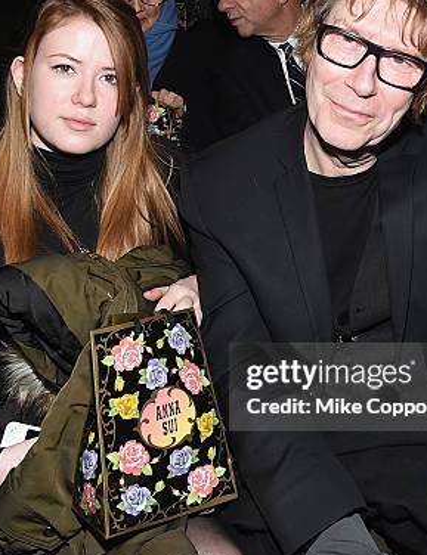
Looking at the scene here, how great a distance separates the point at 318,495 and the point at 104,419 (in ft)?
1.15

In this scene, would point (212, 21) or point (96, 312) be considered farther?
point (212, 21)

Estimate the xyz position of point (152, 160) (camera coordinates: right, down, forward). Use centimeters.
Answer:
(-12, -23, 220)

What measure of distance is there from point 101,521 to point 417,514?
45cm

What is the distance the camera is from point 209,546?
1762mm

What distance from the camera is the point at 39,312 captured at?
169 centimetres

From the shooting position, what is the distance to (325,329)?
1.86 meters

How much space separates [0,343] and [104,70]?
1.77 ft

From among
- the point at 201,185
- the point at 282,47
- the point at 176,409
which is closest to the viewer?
the point at 176,409

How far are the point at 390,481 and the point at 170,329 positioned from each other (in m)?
0.40

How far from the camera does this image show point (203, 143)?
11.2ft

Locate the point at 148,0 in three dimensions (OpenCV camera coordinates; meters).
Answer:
(-0.20, -0.85, 3.39)

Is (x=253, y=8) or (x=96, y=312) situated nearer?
(x=96, y=312)

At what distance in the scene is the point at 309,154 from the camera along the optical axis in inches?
75.9

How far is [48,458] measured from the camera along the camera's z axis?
1647 mm

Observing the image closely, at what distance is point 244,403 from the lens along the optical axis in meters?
1.80

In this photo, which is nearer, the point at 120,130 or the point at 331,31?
the point at 331,31

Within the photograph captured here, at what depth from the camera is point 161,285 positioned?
1894 millimetres

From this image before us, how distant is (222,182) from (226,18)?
1.81 metres

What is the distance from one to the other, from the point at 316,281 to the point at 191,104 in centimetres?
176

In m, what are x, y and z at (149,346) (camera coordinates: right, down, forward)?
(-0.09, 0.10, 1.60)

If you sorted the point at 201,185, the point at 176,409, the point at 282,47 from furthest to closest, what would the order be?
the point at 282,47 → the point at 201,185 → the point at 176,409

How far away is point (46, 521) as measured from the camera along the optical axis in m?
1.67
